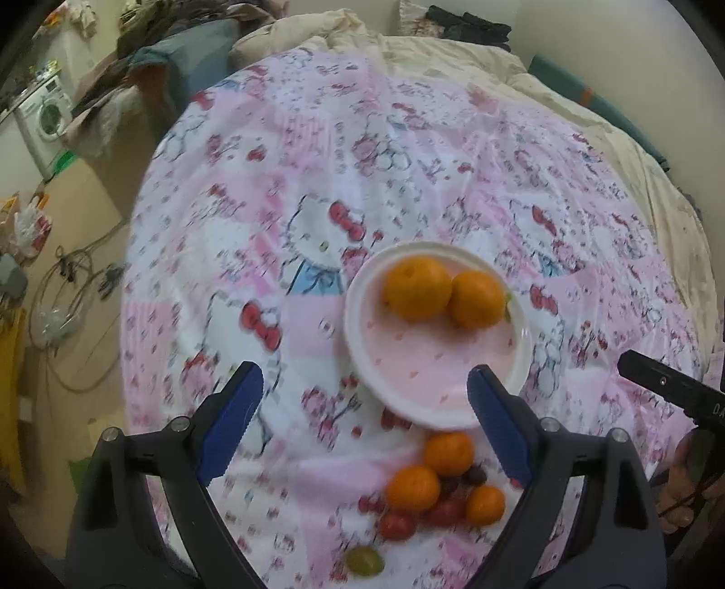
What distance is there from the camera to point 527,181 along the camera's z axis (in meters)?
0.400

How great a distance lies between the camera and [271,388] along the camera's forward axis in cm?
20.4

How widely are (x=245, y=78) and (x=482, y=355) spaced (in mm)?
523

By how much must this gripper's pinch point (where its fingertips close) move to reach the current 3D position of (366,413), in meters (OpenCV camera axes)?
(0.002, 0.070, 0.093)

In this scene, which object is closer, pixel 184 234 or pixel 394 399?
pixel 394 399

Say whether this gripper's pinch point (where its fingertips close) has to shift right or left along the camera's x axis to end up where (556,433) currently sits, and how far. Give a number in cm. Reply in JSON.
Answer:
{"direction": "right", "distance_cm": 5.7}

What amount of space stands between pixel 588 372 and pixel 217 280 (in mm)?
446

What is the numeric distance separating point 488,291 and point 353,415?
0.554ft

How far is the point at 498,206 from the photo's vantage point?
1.213 feet

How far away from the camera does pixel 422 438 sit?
0.714 feet

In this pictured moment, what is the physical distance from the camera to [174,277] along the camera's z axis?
24.3cm

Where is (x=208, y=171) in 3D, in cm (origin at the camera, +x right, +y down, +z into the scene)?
(-19.8, -15.2, 29.2)

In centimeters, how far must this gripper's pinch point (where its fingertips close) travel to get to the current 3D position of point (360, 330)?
11.5

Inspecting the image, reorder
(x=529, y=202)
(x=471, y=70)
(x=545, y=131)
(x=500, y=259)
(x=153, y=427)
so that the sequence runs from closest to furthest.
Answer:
(x=153, y=427), (x=500, y=259), (x=529, y=202), (x=545, y=131), (x=471, y=70)

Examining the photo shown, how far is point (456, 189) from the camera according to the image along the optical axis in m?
0.368

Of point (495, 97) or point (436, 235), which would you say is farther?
point (495, 97)

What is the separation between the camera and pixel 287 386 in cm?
21.3

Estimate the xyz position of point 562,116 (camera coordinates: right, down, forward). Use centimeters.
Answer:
(74.4, -65.6, 69.0)

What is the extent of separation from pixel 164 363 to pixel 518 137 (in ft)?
2.365

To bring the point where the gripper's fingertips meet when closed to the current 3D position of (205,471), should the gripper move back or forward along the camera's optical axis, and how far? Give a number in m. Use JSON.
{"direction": "back", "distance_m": 0.076}

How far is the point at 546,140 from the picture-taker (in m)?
0.514

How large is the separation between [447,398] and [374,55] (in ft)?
2.811

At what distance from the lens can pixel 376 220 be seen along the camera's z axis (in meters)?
0.319

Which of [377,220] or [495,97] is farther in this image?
[495,97]

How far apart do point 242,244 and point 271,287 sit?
0.057m

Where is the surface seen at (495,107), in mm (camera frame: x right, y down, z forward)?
(284, -400, 461)

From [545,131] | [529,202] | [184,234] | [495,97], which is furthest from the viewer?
[495,97]
